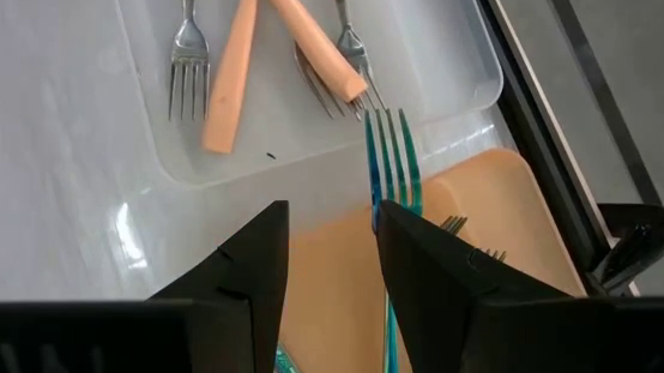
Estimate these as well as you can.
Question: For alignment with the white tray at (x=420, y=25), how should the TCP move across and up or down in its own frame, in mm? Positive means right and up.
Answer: (69, 45)

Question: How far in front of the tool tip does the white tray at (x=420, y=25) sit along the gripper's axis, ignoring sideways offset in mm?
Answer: 193

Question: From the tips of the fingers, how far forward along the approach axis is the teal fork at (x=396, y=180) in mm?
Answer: 79

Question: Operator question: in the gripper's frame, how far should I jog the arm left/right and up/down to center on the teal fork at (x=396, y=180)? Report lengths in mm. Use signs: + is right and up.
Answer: (33, -22)

